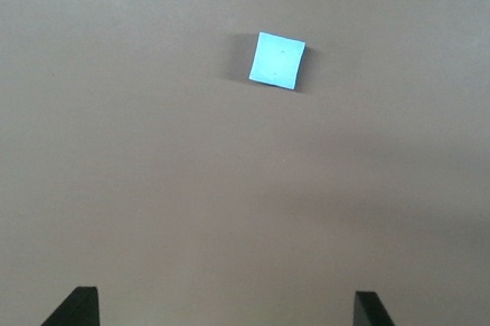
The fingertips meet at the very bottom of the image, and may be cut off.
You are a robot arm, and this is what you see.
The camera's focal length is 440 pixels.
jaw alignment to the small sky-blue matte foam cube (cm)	3.9 right and 14.2 up
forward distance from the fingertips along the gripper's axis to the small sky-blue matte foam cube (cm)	40.8
